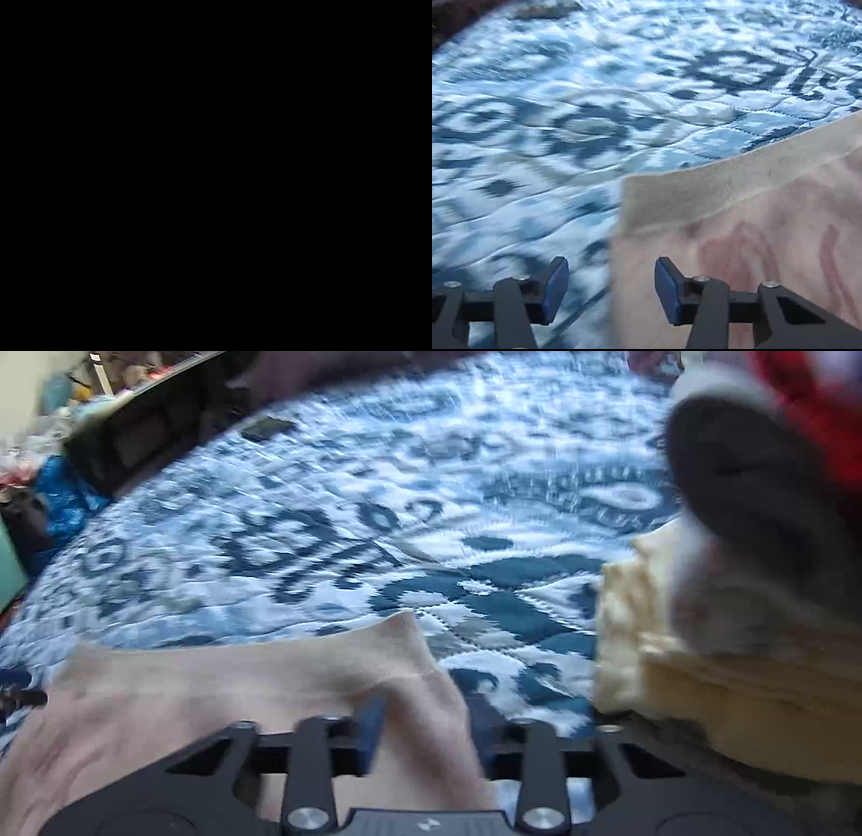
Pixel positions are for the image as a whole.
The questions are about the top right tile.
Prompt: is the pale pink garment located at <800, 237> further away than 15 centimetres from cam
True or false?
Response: true

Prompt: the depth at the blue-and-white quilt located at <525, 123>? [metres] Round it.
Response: 0.33 metres

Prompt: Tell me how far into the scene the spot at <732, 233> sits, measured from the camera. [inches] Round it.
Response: 8 inches

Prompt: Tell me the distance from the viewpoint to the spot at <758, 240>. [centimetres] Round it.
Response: 20 centimetres

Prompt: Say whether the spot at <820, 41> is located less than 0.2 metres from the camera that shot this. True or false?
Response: false

